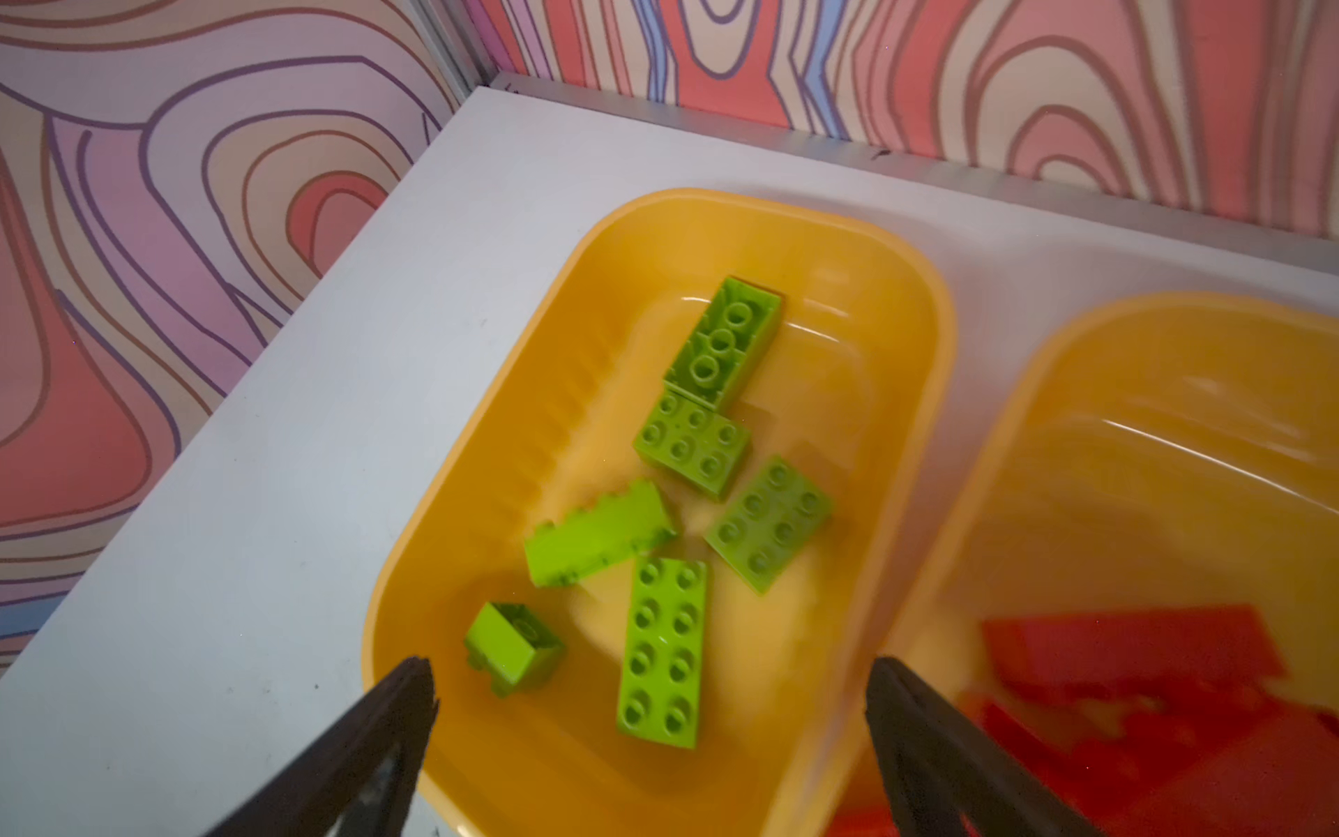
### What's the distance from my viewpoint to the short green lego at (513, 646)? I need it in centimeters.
About 19.5 cm.

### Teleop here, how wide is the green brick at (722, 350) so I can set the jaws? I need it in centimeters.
About 3.6 cm.

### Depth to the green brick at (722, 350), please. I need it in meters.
About 0.232 m.

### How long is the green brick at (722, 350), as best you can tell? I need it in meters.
About 0.064 m.

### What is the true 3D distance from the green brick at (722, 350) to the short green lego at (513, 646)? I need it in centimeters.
About 15.7 cm.

